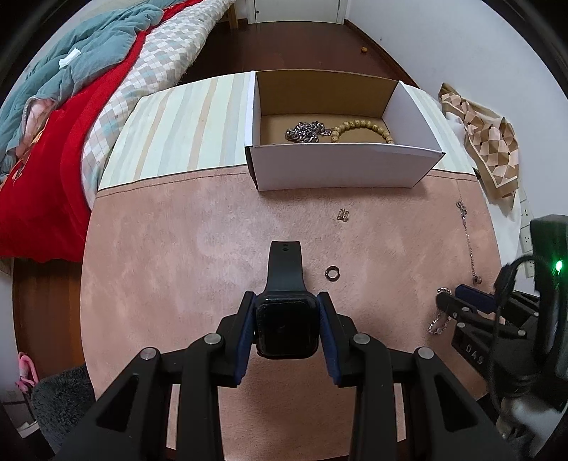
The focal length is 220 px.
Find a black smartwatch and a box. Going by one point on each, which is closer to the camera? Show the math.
Black smartwatch: at (287, 311), depth: about 10.2 cm
Box: at (280, 98), depth: about 22.2 cm
Compare the depths: 10.2 < 22.2
Answer: black smartwatch
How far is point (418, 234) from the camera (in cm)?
20.5
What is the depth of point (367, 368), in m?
0.062
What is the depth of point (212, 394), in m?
0.052
